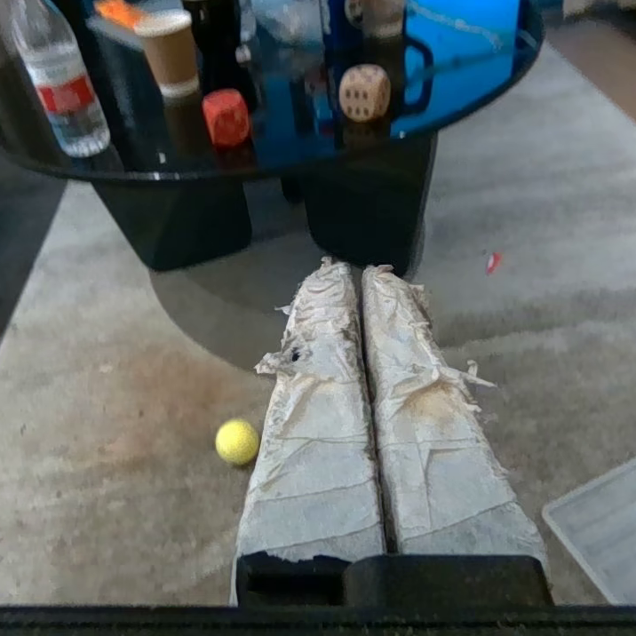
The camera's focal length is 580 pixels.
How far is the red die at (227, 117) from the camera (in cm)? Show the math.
Actual size ≈ 6.8 cm
Endpoints: (219, 90), (235, 145)
Size in pixels = √((235 - 219)² + (145 - 90)²) = 57 px
Distance = focal length × actual size / size in pixels = 580 × 6.8 / 57 = 69.2 cm
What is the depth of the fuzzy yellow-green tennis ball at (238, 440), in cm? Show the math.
Actual size ≈ 6.3 cm
Endpoints: (221, 458), (252, 427)
Size in pixels = √((252 - 221)² + (458 - 427)²) = 44 px
Distance = focal length × actual size / size in pixels = 580 × 6.3 / 44 = 83.0 cm
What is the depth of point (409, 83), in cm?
77.4
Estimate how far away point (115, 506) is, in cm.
86.2
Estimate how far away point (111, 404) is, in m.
1.002
